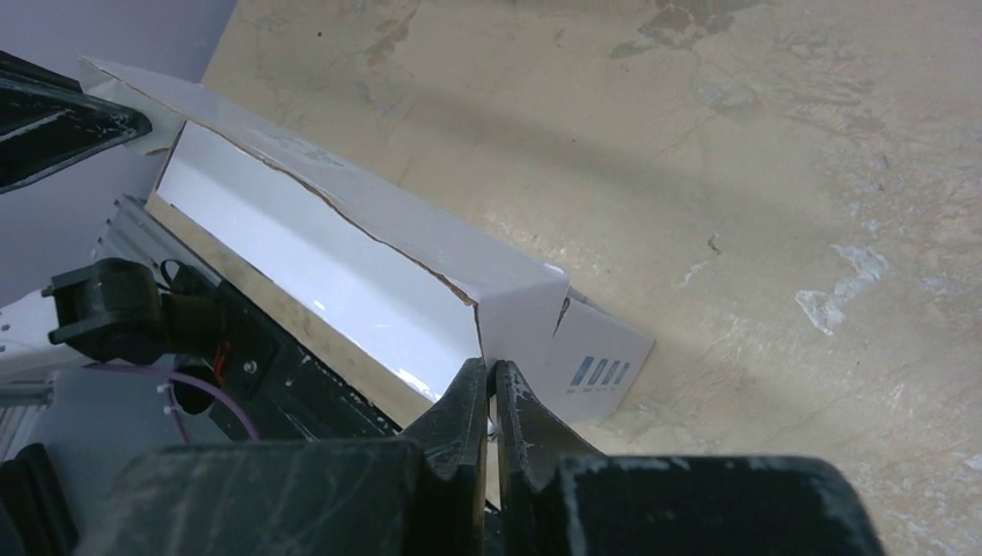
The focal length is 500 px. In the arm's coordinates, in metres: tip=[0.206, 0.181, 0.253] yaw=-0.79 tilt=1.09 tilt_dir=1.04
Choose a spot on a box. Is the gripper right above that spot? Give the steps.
Box: pixel (431, 294)
Spot straight below the gripper: (647, 384)
Error right in the picture ≈ -0.038 m
Error up in the picture ≈ 0.032 m
Picture right, in the arm's axes = (cos(yaw), sin(yaw)) = (cos(-0.79), sin(-0.79)) = (0.704, -0.710)
Picture up, in the arm's axes = (-sin(yaw), cos(yaw)) = (0.710, 0.704)
Move = error right · picture right + error up · picture up = -0.038 · (0.704, -0.710) + 0.032 · (0.710, 0.704) = (-0.004, 0.050) m
New position = tip + move = (0.206, 0.181) + (-0.004, 0.050) = (0.202, 0.231) m
Distance to move = √((-0.004)² + 0.050²) = 0.050 m
Lined up (within 0.02 m)? 0.050 ≥ 0.02, so no
